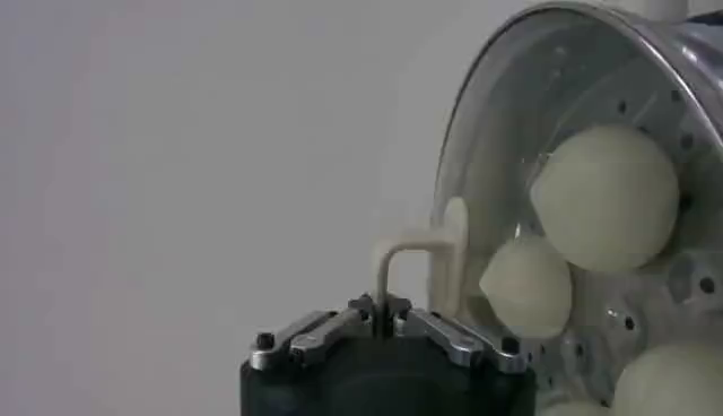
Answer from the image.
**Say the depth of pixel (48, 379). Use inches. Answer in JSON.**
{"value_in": 21.8}

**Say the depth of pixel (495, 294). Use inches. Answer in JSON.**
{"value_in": 10.5}

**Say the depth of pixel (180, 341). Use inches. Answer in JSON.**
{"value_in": 21.8}

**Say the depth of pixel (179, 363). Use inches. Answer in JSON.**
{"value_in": 22.0}

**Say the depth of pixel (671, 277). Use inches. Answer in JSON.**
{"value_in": 6.9}

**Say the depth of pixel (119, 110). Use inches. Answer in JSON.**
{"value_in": 19.3}

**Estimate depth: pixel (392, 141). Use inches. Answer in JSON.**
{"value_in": 20.4}

